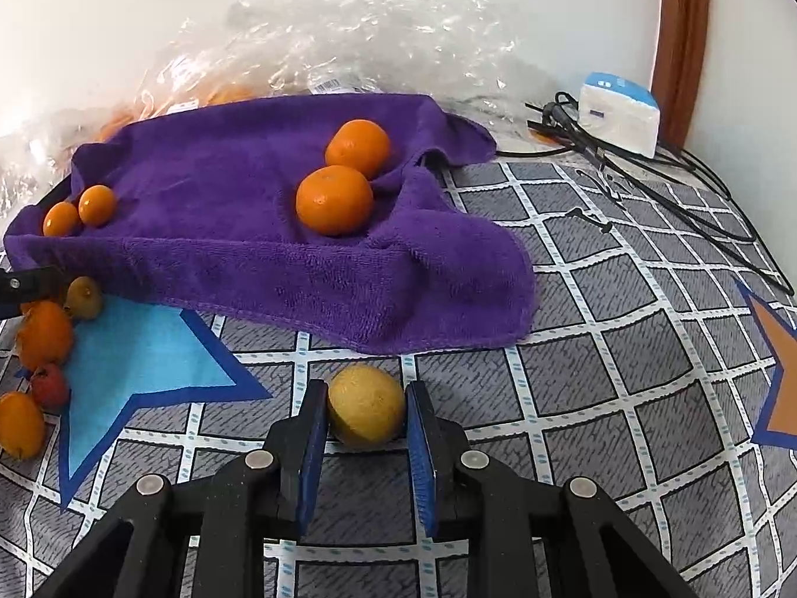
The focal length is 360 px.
Where the yellow fruit at (367, 402) currently is, that's where the bed cover at (623, 369) should go; what's the move in the camera's left/right, up/down and forward/back directions?
[A] 4in to the left, 0in down and 1in back
[B] 4in to the right, 0in down and 1in back
[A]
Hey, quick question: would the yellow fruit at (367, 402) be too wide for the gripper if the fingers open to 0.4in?
[A] No
[B] Yes
[B]
Would a robot that picked up the towel at (254, 251) and carried it to the box at (619, 113) need to move it farther from the camera or closer to the camera?
[A] closer
[B] farther
[B]
If the robot picked up the towel at (254, 251) and carried it over to the box at (619, 113), would it move up or down in the image?
[A] up
[B] down
[A]
Tell me whether the towel at (254, 251) is left or right of the box at (619, 113) in the image.
[A] right
[B] left
[B]
